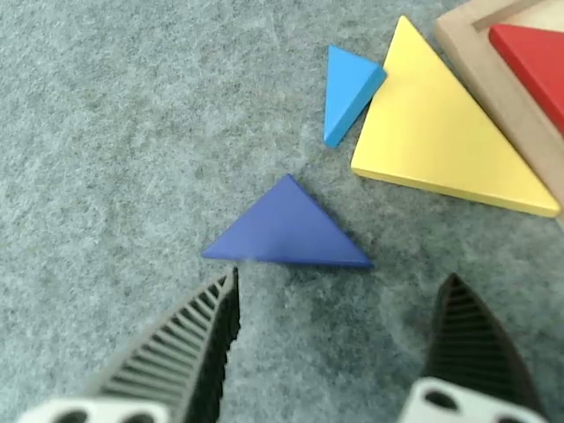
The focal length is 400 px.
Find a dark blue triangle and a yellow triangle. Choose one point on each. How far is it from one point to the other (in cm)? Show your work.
Dark blue triangle: at (285, 229), depth: about 14.8 cm
Yellow triangle: at (427, 138), depth: about 14.6 cm
Gap across the image: about 6.2 cm
Depth gap = 14.8 - 14.6 = 0.2 cm
Straight-line distance = sqrt(gap across the image^2 + depth gap^2) = sqrt(6.2^2 + 0.2^2) = 6.2 cm
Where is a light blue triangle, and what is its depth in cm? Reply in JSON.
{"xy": [355, 77], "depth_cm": 15.7}
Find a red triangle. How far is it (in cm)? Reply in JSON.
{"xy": [531, 50], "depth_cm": 14.2}
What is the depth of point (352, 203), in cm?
15.5
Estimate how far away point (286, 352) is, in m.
0.15
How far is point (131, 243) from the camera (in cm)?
18.2
